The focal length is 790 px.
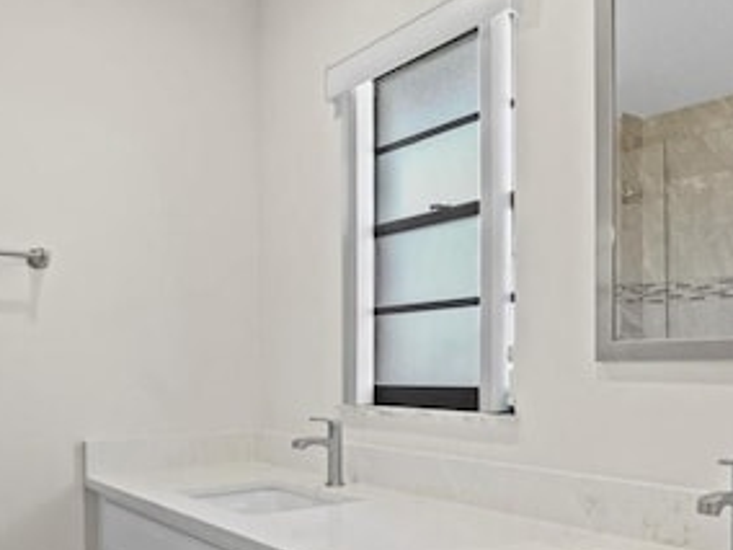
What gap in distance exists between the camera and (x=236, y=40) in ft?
8.76

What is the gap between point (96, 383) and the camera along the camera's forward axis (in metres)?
2.26

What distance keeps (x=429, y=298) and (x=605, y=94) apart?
72 centimetres

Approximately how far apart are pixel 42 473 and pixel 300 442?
0.72 meters

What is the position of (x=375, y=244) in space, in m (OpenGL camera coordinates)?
(0.03, 0.08, -2.26)

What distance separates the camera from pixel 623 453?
4.72 feet

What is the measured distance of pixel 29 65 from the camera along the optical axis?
227cm

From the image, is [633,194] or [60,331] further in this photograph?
[60,331]

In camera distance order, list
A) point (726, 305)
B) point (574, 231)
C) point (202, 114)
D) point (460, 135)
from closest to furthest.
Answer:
point (726, 305)
point (574, 231)
point (460, 135)
point (202, 114)

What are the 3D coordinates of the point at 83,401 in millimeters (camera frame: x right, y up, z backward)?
(-794, -364, -2235)

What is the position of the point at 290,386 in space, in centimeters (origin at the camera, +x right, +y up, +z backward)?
(-23, -35, -243)

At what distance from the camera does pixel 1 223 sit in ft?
7.11

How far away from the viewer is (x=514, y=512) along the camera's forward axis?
1.61 meters

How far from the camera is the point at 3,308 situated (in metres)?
2.14

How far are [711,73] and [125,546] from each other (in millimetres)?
1715

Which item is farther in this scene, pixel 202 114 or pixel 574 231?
pixel 202 114

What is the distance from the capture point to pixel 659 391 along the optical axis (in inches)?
54.8

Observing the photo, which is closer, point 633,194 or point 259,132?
point 633,194

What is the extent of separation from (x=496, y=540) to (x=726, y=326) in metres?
0.55

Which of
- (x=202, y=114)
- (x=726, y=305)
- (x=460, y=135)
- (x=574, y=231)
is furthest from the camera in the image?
(x=202, y=114)

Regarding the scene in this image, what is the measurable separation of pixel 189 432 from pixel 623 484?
4.70ft

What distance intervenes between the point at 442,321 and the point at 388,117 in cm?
62

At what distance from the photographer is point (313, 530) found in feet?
4.86
